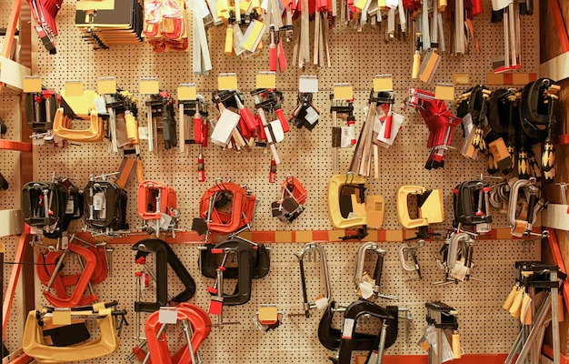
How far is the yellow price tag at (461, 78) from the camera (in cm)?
310.2
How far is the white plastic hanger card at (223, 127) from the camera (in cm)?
288.9
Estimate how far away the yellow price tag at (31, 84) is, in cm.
288.1
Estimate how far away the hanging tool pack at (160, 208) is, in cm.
289.5
